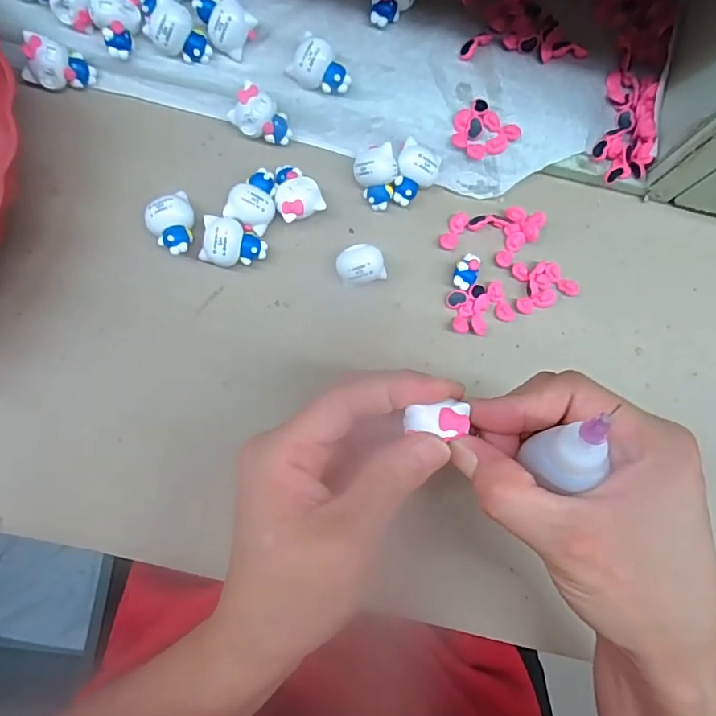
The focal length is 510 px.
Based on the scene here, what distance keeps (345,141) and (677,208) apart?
20.9 centimetres

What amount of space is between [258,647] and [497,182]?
0.272m

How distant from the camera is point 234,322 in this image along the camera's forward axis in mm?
291

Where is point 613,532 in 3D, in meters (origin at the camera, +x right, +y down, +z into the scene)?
(0.085, 0.059, 0.172)

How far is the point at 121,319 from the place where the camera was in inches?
11.23

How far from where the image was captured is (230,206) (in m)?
0.282

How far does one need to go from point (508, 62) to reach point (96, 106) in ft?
0.806

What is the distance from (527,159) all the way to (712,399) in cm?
18.0

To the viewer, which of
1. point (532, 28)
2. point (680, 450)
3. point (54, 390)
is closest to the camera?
point (680, 450)

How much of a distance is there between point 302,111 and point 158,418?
0.638 feet

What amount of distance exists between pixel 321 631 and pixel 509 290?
8.24 inches

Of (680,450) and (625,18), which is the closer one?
(680,450)

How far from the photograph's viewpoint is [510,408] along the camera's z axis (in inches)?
7.82

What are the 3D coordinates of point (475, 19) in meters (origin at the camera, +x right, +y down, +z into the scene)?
(0.070, -0.202, 0.306)

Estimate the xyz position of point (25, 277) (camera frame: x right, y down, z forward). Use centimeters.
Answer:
(-18.3, -4.5, 28.3)

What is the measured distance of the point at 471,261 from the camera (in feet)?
0.961

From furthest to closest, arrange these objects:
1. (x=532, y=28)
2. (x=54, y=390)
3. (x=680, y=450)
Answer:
(x=532, y=28)
(x=54, y=390)
(x=680, y=450)

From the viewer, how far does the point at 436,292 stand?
0.300 m

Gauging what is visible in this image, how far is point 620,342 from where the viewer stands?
1.014 ft

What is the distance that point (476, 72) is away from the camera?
0.304 m

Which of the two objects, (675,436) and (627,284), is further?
(627,284)

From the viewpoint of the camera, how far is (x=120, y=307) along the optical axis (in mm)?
287

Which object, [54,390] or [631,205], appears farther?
[631,205]
